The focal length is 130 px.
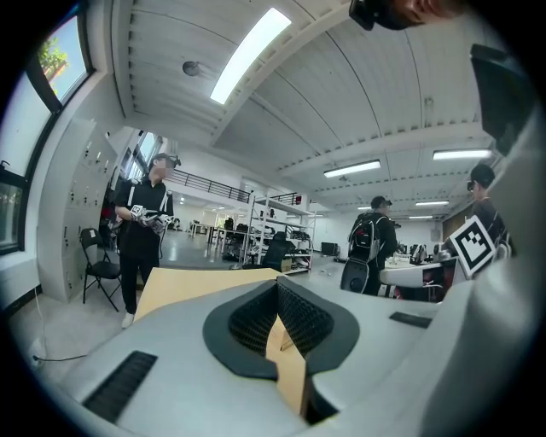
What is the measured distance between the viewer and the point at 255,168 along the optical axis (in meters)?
2.974

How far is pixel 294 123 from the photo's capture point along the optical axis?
171.5cm

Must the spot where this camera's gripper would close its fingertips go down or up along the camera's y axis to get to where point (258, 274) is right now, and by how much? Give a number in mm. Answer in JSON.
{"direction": "down", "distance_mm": 413}

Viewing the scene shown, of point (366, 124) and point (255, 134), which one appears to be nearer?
point (366, 124)

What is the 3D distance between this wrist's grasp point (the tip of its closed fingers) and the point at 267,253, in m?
2.321

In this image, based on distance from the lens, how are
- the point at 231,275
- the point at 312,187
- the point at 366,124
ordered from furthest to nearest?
the point at 312,187
the point at 366,124
the point at 231,275

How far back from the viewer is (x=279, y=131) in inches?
77.75

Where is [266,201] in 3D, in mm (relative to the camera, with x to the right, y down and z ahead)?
(-166, -340, 2680)

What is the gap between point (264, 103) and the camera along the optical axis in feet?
4.762

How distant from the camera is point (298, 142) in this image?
221.4cm

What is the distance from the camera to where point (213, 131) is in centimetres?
203.3

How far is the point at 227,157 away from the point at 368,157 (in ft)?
9.552

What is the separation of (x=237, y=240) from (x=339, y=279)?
3.596 m

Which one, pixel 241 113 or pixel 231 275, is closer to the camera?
pixel 231 275

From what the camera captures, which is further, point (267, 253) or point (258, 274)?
point (267, 253)

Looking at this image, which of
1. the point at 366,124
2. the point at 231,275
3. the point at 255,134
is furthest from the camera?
the point at 255,134

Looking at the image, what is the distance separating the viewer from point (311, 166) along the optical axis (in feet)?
8.659

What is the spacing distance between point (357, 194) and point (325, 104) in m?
3.435

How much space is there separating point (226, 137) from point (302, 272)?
3.744m

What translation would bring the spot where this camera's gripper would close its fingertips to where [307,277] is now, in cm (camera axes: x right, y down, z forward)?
(81.0, 145.4, 286.2)

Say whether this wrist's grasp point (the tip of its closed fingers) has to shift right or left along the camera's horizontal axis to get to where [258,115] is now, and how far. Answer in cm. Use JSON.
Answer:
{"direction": "left", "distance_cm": 24.9}

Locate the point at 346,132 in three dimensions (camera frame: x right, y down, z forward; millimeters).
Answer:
(1176, -1379, 1719)

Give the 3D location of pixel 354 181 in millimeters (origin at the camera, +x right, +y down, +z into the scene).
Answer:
(2254, -1012, 3234)

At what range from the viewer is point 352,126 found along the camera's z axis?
1568 millimetres

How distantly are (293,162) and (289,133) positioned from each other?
3.064 feet

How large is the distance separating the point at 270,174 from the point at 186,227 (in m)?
3.947

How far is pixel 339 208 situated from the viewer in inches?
190.61
